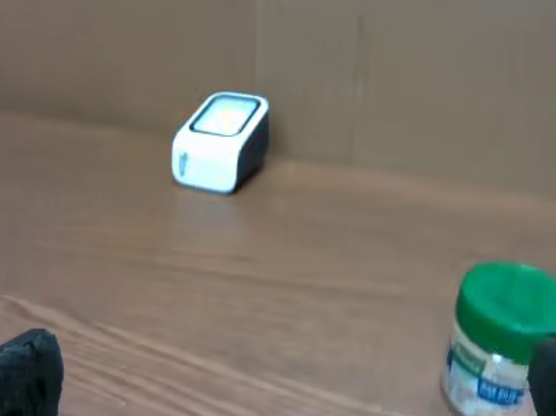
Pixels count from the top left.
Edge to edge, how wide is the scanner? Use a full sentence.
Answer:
Measured across, the scanner comes to 118 mm.
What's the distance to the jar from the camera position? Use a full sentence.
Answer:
Along the camera's viewing axis, the jar is 250 mm out.
